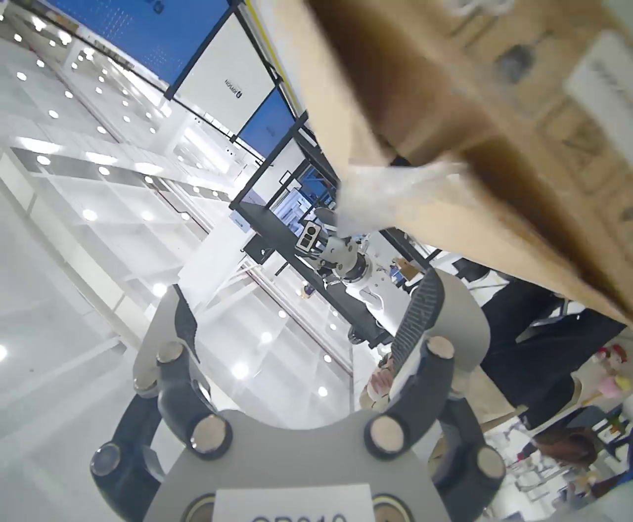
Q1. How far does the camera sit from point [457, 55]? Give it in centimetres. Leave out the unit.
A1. 7.6

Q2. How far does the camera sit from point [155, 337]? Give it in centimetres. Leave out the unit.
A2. 8.6

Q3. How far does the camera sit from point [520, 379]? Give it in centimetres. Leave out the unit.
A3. 63.6

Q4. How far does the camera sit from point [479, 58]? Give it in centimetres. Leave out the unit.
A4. 7.5

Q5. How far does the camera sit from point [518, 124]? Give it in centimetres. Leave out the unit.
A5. 7.9

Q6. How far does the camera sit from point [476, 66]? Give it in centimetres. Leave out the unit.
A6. 7.6

